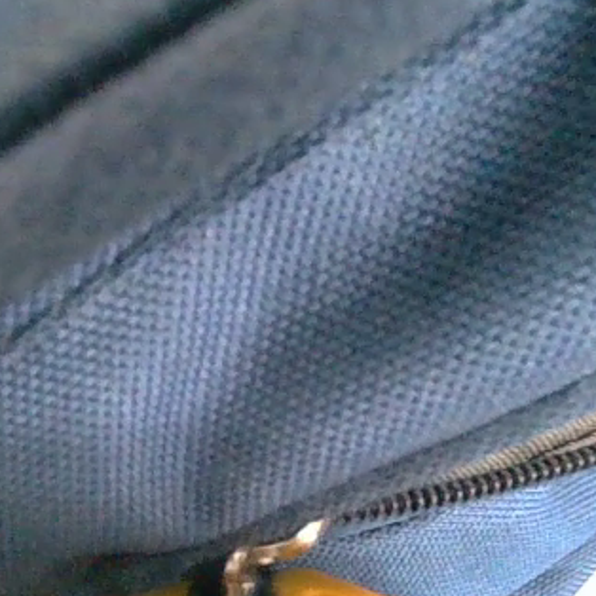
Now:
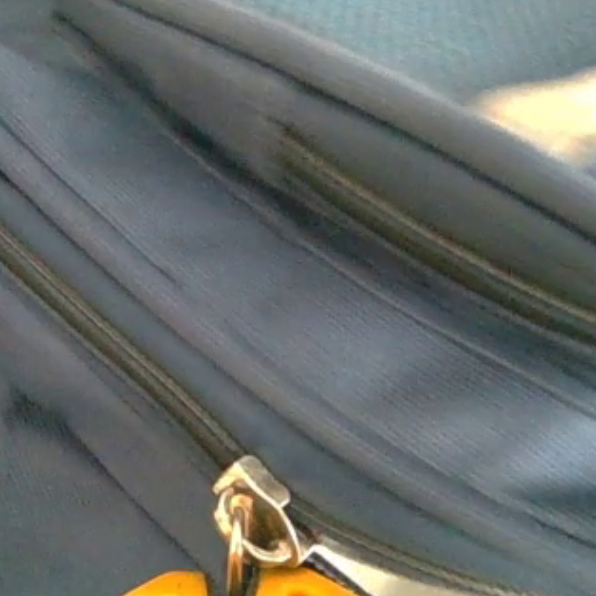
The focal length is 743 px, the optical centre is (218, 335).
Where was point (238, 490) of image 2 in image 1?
moved
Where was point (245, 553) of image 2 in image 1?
moved
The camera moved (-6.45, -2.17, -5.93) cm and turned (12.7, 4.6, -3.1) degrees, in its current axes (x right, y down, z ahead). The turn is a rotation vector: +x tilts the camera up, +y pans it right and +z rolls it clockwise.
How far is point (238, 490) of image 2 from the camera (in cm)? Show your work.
Same point in image 1: it moved, so can't triangulate
Depth ≈ 8.8 cm
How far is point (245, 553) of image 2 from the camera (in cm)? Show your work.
Same point in image 1: it moved, so can't triangulate
Depth ≈ 8.7 cm
